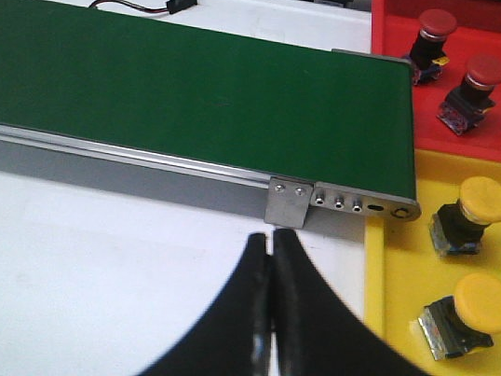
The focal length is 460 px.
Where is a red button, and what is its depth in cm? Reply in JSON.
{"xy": [437, 21], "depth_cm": 46.0}
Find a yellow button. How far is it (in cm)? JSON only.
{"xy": [485, 305], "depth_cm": 28.6}
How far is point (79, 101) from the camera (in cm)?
37.0
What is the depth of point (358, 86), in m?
0.407
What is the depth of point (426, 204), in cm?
41.8
